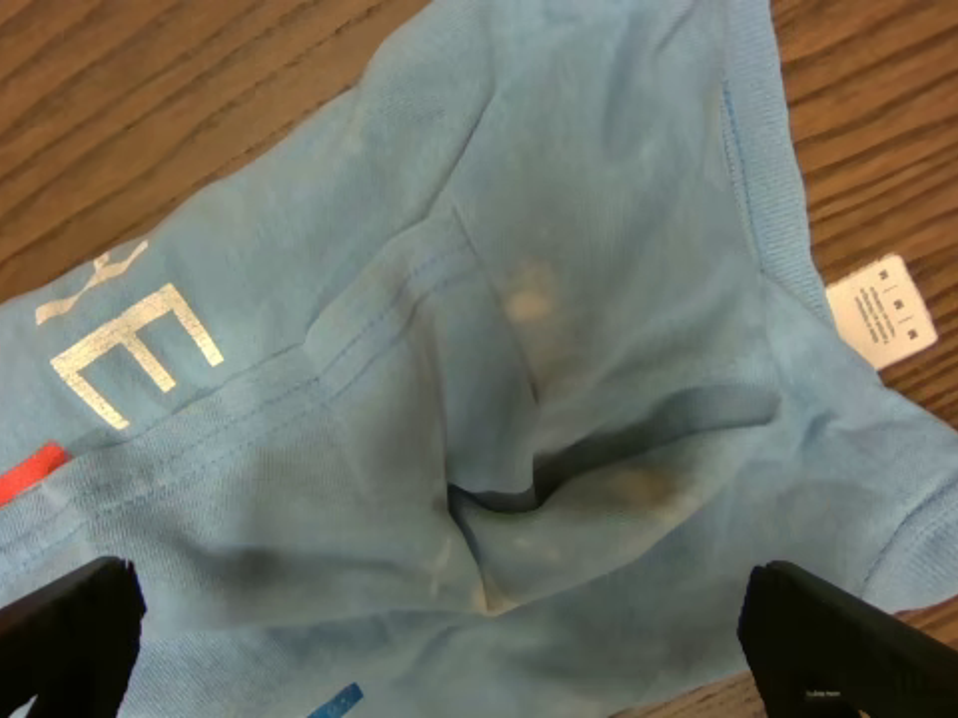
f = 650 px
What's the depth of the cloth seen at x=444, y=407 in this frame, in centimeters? about 15.6 centimeters
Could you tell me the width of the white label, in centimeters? about 2.3 centimeters
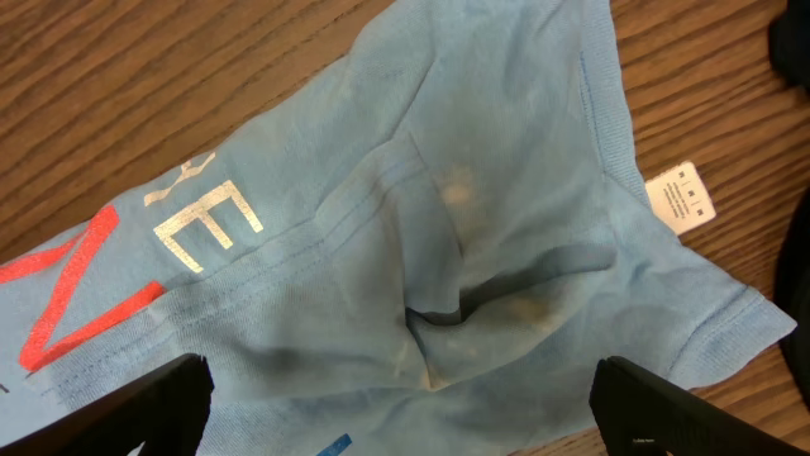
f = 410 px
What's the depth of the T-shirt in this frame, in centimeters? about 15.6 centimeters
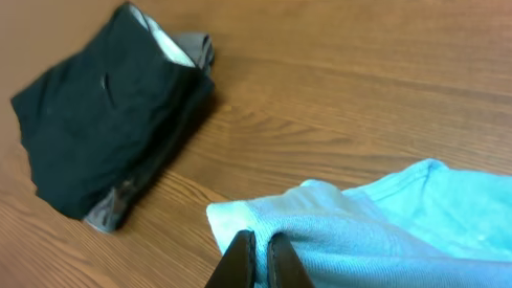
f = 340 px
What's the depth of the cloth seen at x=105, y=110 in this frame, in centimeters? about 45.5 centimeters
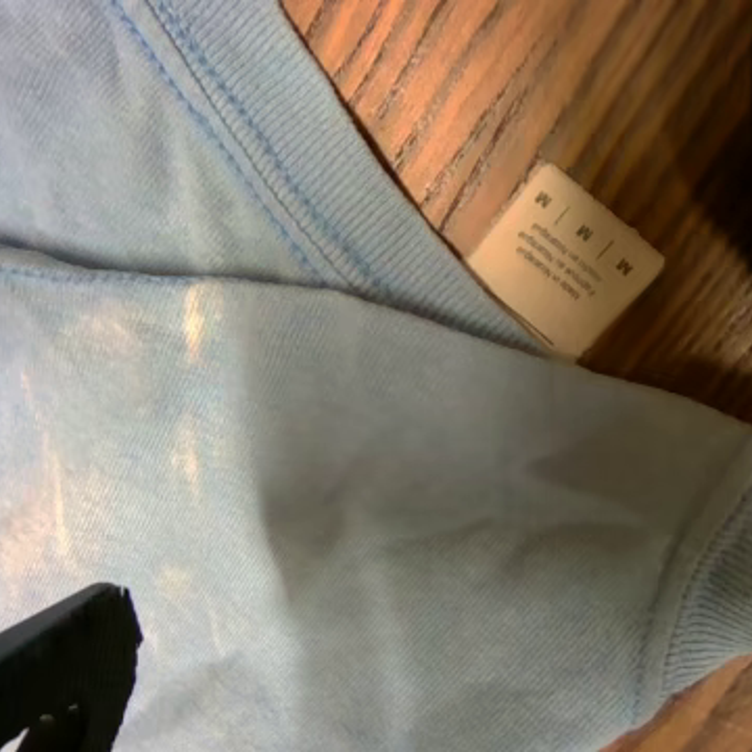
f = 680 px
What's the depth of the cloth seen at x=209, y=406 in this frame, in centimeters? about 13.3 centimeters
